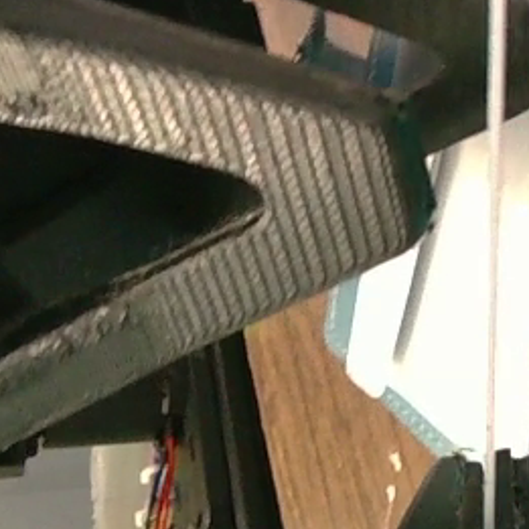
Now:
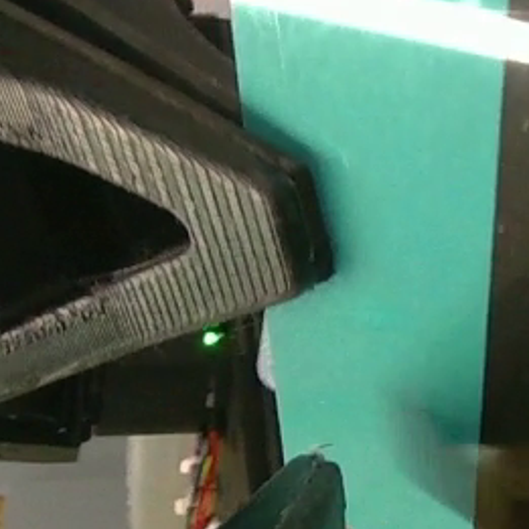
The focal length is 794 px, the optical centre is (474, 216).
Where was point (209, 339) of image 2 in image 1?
hidden
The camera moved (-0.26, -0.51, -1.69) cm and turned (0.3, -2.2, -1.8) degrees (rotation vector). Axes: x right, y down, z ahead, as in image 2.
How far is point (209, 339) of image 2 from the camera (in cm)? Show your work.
Same point in image 1: hidden, so can't triangulate
Depth by eye ≈ 39.6 cm
